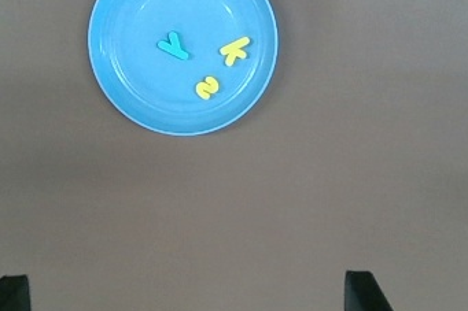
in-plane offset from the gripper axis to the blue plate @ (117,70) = left 10 centimetres, up 4 centimetres
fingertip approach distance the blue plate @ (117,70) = 41 centimetres
